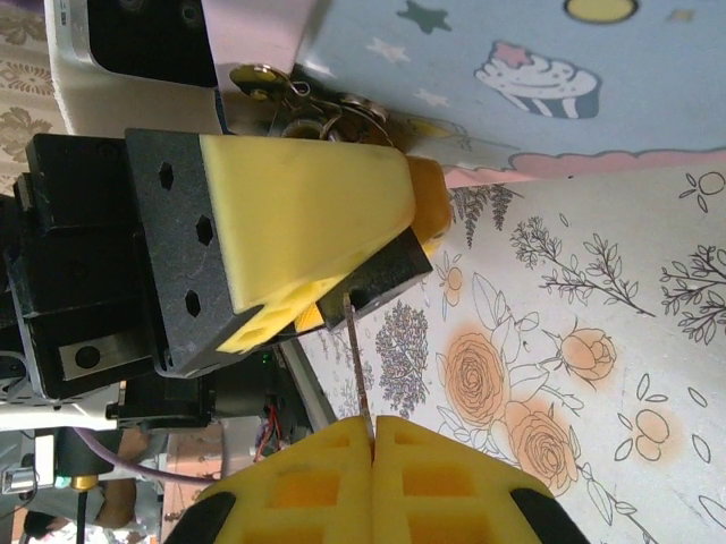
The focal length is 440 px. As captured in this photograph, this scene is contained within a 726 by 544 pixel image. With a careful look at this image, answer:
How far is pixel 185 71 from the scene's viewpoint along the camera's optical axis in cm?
13.5

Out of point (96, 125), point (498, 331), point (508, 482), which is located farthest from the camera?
point (498, 331)

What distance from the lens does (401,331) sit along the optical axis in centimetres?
24.1

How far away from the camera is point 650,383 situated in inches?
4.66

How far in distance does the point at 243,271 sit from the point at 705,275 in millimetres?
109

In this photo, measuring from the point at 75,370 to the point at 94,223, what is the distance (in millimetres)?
38

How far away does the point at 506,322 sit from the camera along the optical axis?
0.169 metres

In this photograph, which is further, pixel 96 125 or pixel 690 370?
pixel 96 125

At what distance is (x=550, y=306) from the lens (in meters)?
0.150

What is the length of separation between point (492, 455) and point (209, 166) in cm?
15.0

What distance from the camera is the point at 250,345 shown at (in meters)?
0.111

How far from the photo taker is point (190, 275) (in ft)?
0.299

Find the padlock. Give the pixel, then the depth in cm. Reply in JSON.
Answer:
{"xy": [380, 285], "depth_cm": 9.7}

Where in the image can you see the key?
[360, 367]

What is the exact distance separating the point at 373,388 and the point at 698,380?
0.599ft

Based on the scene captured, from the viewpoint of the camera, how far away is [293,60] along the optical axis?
82mm

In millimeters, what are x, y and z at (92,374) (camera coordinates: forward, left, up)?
(117, 73, -28)

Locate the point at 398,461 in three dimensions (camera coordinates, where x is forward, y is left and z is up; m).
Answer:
(0.071, -0.005, -0.031)

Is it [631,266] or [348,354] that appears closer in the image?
[631,266]
